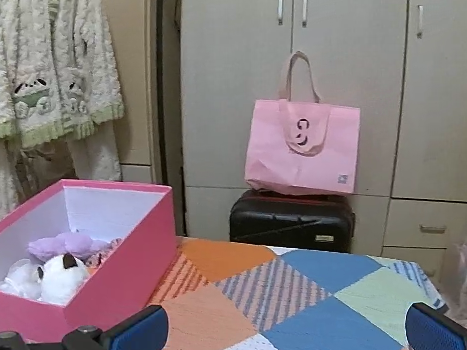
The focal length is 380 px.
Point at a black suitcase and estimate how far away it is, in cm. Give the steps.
Pixel: (262, 216)
Edges: (230, 214), (354, 225)
Apparent span = √((354 - 230)² + (225 - 214)²) = 124 px
Physical span ≈ 35.0 cm
Depth = focal length · physical span / apparent span = 380 · 35.0 / 124 = 107.3 cm
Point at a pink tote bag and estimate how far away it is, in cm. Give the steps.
Pixel: (304, 146)
Edges: (252, 118), (359, 129)
Apparent span = √((359 - 252)² + (129 - 118)²) = 108 px
Physical span ≈ 31.1 cm
Depth = focal length · physical span / apparent span = 380 · 31.1 / 108 = 109.4 cm
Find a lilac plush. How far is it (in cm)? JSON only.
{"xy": [79, 245], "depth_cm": 48.7}
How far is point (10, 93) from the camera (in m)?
0.770
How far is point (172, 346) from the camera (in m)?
0.387
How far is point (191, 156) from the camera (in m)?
1.203
